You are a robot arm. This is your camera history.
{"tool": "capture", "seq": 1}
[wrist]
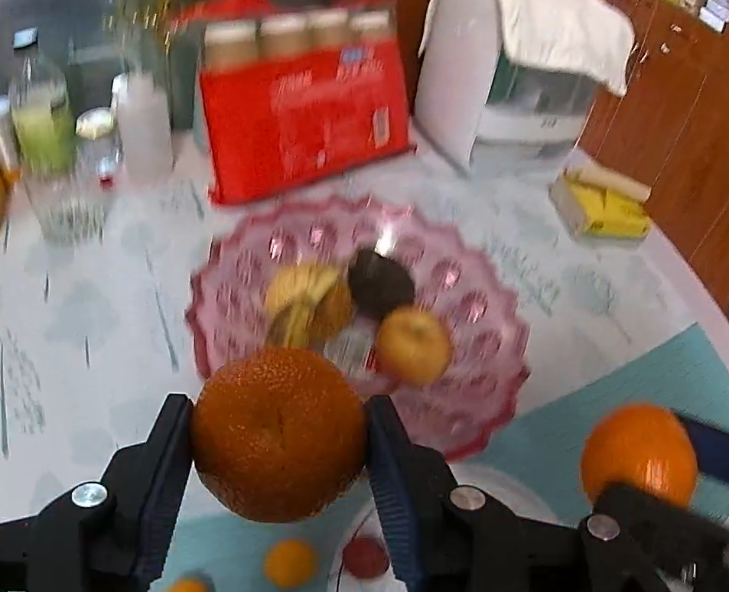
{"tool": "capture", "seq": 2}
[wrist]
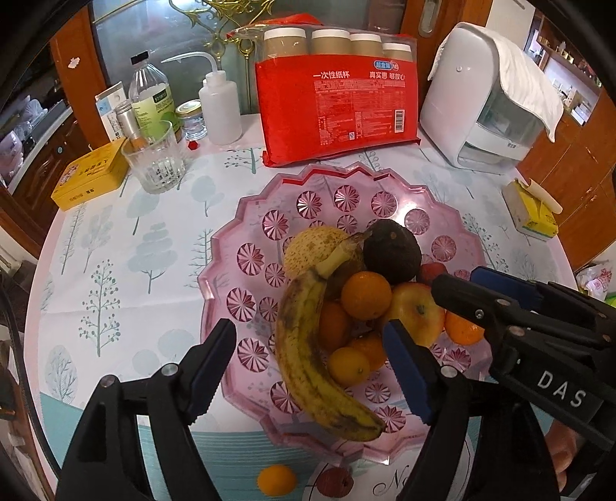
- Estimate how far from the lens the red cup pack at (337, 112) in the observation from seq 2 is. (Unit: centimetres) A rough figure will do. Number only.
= 27
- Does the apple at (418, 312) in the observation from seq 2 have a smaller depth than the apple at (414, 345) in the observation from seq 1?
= yes
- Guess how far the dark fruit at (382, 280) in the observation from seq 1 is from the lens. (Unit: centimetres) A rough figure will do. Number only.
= 38
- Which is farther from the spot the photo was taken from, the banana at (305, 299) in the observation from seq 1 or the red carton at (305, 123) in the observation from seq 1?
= red carton
